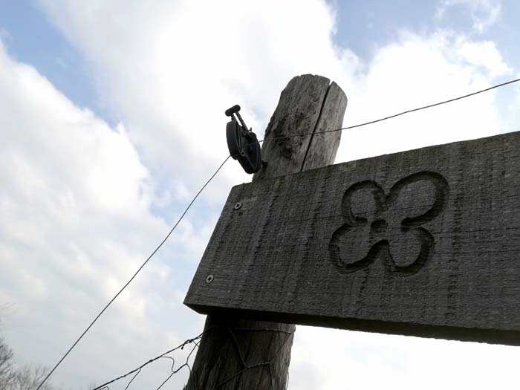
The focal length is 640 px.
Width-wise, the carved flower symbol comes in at 14.4 cm.
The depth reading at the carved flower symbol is 66.9 cm.
